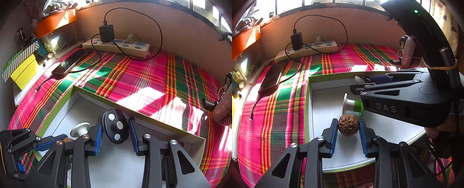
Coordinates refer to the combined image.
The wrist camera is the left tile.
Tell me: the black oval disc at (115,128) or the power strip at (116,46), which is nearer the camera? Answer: the black oval disc
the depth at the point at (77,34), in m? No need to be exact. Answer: 0.38 metres
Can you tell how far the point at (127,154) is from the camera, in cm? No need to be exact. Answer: 11 centimetres
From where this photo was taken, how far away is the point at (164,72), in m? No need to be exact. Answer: 0.21 metres
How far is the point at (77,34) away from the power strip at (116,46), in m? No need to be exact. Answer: 0.31 metres
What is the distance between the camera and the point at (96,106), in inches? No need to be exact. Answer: 6 inches
